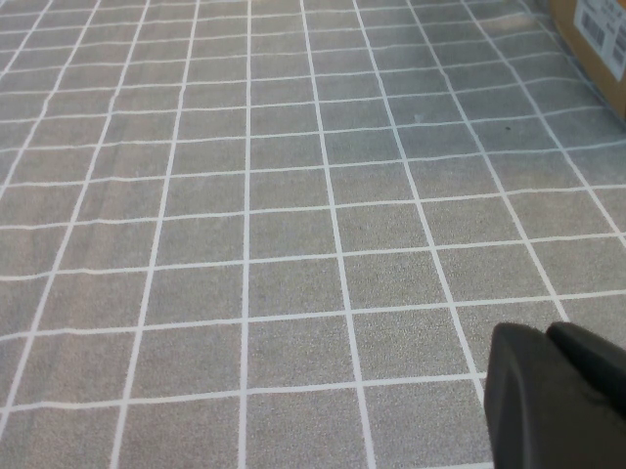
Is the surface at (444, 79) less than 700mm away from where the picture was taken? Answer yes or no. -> Yes
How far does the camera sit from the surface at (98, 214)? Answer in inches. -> 13.2in
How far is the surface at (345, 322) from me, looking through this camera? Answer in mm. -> 273mm
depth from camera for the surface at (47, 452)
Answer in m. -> 0.231m
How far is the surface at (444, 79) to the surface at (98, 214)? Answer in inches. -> 10.2in
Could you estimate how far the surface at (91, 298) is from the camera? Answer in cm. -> 28.8cm
